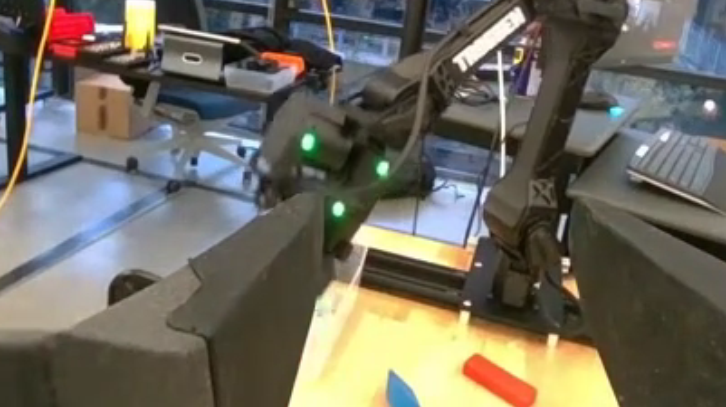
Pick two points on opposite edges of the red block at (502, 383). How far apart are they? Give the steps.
Real span ≈ 8.1 cm
Endpoints: (465, 361), (533, 402)
Span in pixels = √((533 - 465)² + (402 - 361)²) = 79 px
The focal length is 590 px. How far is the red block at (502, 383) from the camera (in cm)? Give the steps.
Distance from the camera = focal length × real span / span in pixels = 590 × 8.1 / 79 = 60.5 cm
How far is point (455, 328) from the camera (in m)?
0.717
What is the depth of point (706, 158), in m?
1.278
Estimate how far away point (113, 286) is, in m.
0.669
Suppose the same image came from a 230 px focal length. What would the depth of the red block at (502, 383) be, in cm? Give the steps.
Distance from the camera = focal length × real span / span in pixels = 230 × 8.1 / 79 = 23.6 cm
